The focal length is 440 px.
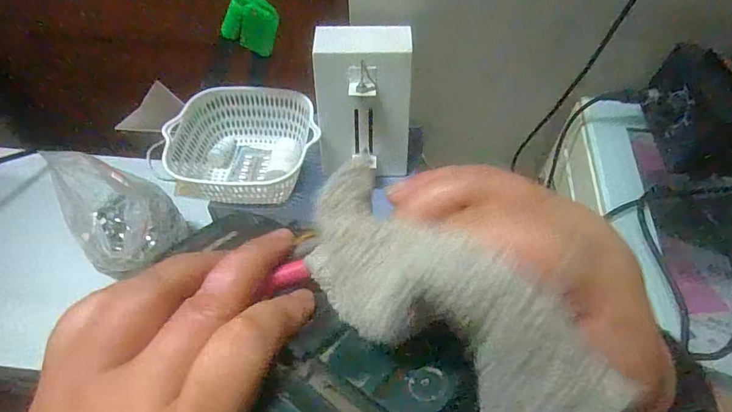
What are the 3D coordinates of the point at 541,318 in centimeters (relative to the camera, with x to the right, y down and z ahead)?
(4.3, 2.8, 10.9)

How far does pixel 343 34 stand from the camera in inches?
20.04

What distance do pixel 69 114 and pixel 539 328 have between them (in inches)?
32.25

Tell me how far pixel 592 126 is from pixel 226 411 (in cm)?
53.8

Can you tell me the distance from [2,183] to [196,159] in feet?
1.161

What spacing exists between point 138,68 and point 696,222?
3.014ft

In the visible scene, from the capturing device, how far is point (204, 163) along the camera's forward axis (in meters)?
0.585

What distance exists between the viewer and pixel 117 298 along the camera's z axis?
0.161 metres

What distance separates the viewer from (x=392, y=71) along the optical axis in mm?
501

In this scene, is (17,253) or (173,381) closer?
(173,381)

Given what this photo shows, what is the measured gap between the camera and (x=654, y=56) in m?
0.501

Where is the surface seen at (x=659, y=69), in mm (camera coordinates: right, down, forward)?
(331, -154, 501)

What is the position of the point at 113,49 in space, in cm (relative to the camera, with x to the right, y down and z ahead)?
(-42.2, -26.2, 74.0)

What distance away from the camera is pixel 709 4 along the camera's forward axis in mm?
440

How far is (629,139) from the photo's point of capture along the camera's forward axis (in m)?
0.529

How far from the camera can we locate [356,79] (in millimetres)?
503

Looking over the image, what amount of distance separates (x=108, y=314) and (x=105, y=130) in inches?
28.11

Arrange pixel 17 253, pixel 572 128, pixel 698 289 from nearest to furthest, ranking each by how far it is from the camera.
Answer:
pixel 572 128, pixel 698 289, pixel 17 253

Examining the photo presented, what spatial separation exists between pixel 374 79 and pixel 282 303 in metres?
0.388

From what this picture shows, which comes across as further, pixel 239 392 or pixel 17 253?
pixel 17 253

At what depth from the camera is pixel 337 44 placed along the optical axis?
1.639ft

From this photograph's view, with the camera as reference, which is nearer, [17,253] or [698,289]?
[698,289]

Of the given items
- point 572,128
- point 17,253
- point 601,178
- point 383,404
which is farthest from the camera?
point 17,253
